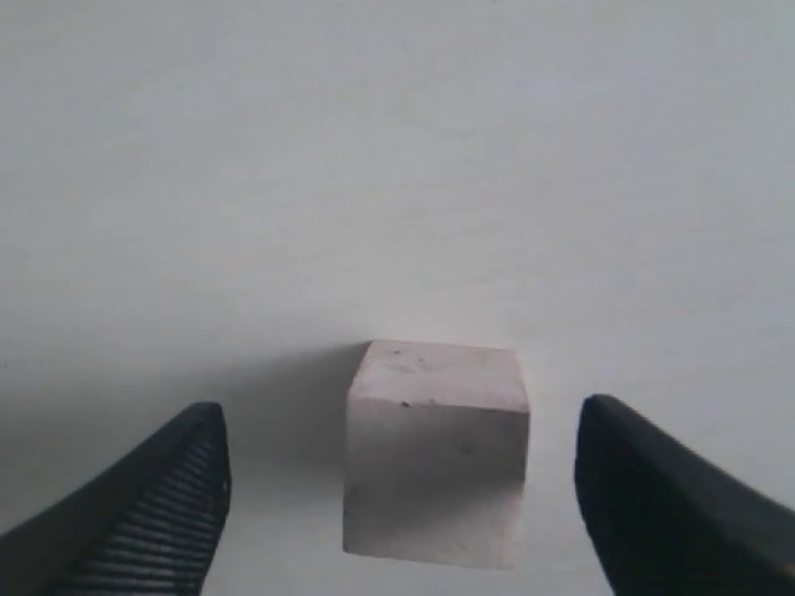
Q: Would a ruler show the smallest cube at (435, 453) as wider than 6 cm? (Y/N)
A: N.
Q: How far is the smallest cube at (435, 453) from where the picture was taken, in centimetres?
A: 13.5 cm or so.
